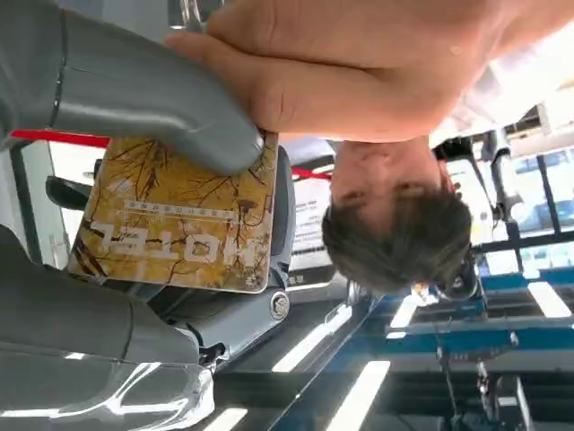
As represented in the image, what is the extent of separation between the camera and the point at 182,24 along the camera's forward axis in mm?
1912

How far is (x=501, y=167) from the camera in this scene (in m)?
1.915

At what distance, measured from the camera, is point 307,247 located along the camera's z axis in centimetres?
778.1

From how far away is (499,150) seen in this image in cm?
191.0

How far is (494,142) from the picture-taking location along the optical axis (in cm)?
191.6

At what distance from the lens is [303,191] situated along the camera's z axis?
25.707ft

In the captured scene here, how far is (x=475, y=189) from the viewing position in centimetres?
177.1
